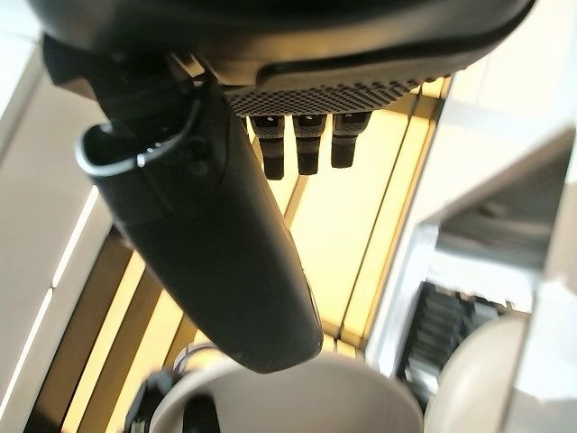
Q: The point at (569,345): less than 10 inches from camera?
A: Yes
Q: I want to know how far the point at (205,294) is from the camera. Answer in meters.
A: Estimated at 0.062 meters.
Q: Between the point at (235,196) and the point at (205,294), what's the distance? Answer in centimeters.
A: That's roughly 2.5 centimeters.
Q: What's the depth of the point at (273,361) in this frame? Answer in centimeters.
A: Depth: 8.2 centimeters.
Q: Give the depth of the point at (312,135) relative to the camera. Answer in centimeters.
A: It's roughly 15.8 centimeters from the lens.
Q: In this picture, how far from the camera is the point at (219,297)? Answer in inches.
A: I'd estimate 2.5 inches.
